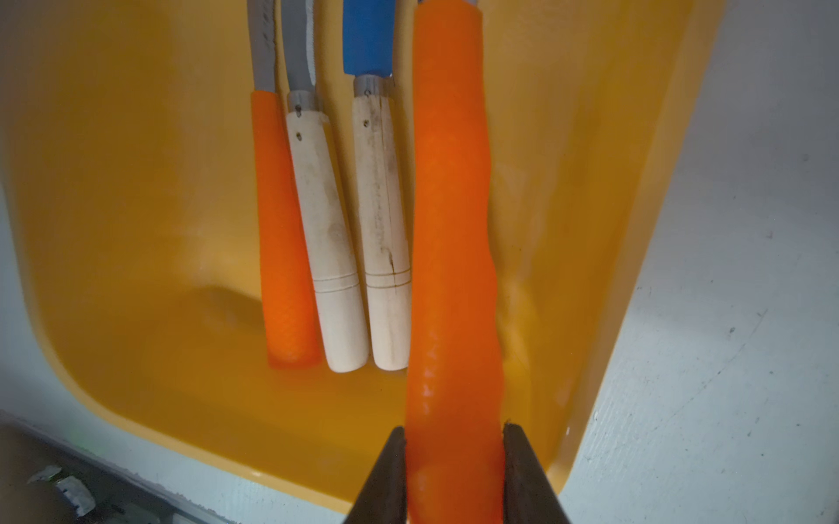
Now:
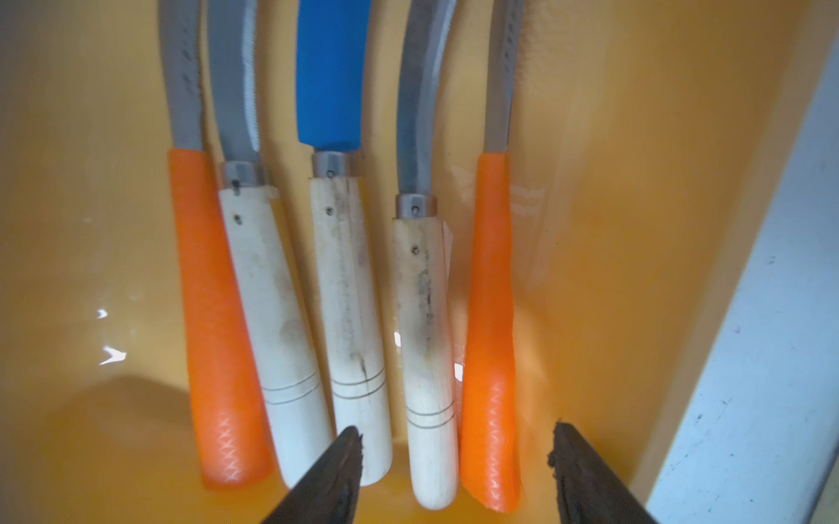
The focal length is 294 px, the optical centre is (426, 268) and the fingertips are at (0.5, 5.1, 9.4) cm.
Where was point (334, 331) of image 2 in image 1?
[368, 227]
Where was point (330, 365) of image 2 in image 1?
[364, 259]
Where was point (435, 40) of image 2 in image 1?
out of view
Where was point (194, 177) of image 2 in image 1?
[269, 111]
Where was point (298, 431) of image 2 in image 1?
[340, 318]
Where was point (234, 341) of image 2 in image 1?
[293, 244]
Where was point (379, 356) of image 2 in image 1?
[405, 257]
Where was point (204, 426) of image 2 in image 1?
[271, 314]
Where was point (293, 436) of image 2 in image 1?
[336, 323]
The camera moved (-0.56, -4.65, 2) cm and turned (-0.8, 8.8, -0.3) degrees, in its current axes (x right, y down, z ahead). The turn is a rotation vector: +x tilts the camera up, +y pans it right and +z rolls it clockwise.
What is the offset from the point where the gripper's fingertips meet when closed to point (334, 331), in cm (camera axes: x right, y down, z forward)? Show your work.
Same point in image 1: (368, 227)
Lens distortion: small
Without the rotation = (368, 227) rotated by (0.8, -8.8, 0.3) degrees = (319, 220)
Shift in y = 220 - 331 = -111 px
Pixels from centre = 220 - 268 = -48 px
Depth = (focal length * move down - pixels from centre * move ahead) / shift = (294 * (-4.65) - (-48) * 2) / (-111) = (-1367.1 - (-96)) / (-111) = -1271.1 / (-111) = 11.5 cm
Right of the camera = (x - centre x) * depth / focal length = (334 - 426) * 11.5 / 294 = -3.6 cm
Down from the camera = (y - centre y) * depth / focal length = (331 - 268) * 11.5 / 294 = 2.5 cm
Offset = (right, down, depth) - fingertips = (-3.6, 2.5, 11.5) - (0.5, 5.1, 9.4) = (-4.1, -2.6, 2.1) cm
Between the fingers? no
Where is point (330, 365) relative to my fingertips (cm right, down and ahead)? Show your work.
Same point in image 1: (364, 259)
Lens distortion: small
Without the rotation = (364, 259) rotated by (0.8, -8.8, 0.3) degrees = (315, 254)
Shift in y = 254 - 365 = -111 px
Pixels from centre = 254 - 268 = -14 px
Depth = (focal length * move down - pixels from centre * move ahead) / shift = (294 * (-4.65) - (-14) * 2) / (-111) = (-1367.1 - (-28)) / (-111) = -1339.1 / (-111) = 12.1 cm
Right of the camera: about -4.0 cm
Down from the camera: about 3.7 cm
Offset = (right, down, depth) - fingertips = (-4.0, 3.7, 12.1) - (0.5, 5.1, 9.4) = (-4.5, -1.4, 2.7) cm
Between the fingers? no
